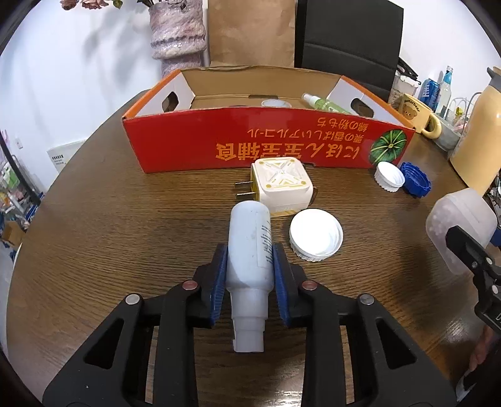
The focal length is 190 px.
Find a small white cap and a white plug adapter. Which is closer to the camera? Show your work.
Small white cap: pixel (389, 176), depth ≈ 17.9 cm
White plug adapter: pixel (281, 184), depth ≈ 13.7 cm
Comparison: 13.7 < 17.9
Answer: white plug adapter
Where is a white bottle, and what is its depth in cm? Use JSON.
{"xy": [249, 250], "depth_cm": 10.1}
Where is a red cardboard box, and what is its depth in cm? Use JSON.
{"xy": [250, 144], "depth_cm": 17.2}
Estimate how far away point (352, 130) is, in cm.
16.2
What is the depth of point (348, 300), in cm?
6.4
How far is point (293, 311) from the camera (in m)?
0.061
